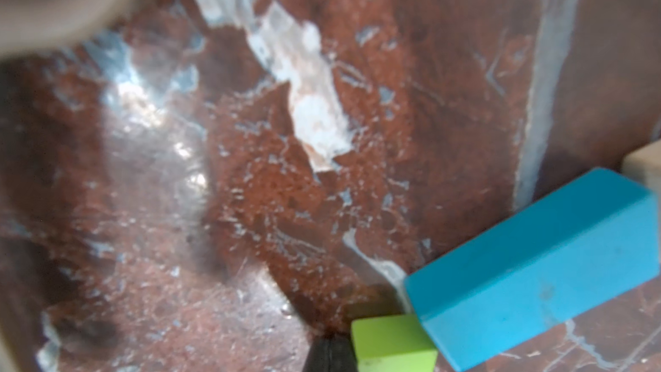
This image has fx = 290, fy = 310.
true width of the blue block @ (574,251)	3 centimeters.
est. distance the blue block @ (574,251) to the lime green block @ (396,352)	5 centimeters.
